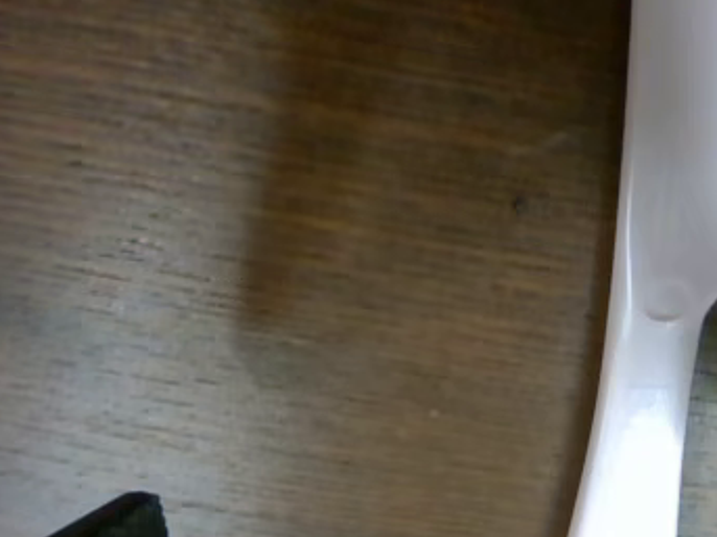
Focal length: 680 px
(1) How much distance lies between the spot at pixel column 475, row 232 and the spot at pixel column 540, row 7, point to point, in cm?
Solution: 2.8 cm.
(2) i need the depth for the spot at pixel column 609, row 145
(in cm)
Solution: 7.3 cm.
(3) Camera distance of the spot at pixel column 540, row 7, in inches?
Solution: 2.6 in.
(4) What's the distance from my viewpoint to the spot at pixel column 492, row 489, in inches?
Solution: 4.5 in.
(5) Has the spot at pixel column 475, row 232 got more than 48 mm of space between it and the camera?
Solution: Yes.
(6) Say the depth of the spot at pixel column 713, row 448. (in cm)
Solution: 9.9 cm.
